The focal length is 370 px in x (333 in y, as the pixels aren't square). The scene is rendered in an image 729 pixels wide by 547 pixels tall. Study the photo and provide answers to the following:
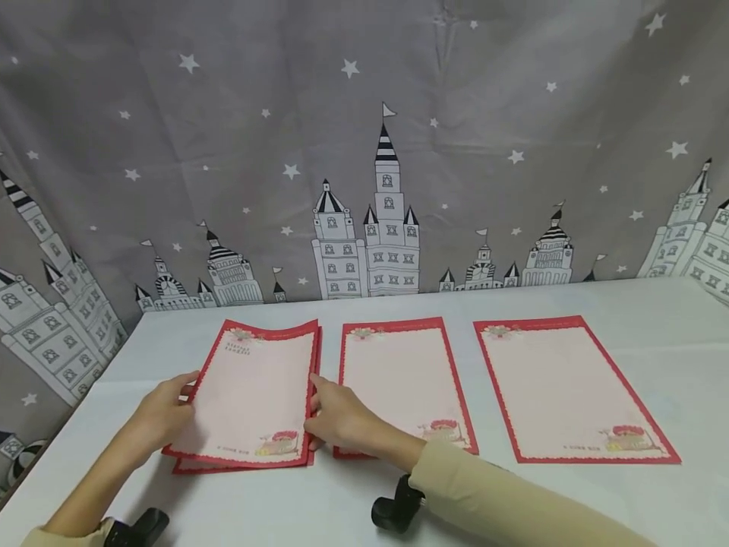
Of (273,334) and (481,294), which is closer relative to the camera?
(273,334)

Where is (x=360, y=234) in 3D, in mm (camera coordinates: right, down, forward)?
(-8, -75, 632)

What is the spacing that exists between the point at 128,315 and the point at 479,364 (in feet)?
2.07

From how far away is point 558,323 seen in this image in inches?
23.19

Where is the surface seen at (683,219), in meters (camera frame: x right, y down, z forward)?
(0.518, -0.099, 0.607)

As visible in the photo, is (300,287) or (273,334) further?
(300,287)

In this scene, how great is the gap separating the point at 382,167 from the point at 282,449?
1.496 feet

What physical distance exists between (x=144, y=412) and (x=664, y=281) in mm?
811

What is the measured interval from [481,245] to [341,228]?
0.24 meters

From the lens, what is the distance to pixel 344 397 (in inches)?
15.97

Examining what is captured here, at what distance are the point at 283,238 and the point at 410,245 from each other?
0.730 ft

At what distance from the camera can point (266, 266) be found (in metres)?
0.68

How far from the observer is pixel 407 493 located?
1.123 feet

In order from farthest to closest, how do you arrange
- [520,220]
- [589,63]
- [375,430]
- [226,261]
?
[226,261] → [520,220] → [589,63] → [375,430]

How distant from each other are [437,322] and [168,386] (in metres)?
0.41

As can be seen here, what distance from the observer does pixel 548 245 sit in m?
0.64

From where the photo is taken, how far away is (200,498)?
1.335 ft

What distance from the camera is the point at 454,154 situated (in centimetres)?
52.9

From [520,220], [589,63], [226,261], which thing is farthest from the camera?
[226,261]

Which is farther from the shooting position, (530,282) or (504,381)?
(530,282)

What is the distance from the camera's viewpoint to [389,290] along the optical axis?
700mm

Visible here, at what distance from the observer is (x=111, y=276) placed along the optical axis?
0.64 m

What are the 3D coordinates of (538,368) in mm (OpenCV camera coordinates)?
(243, 147, 517)
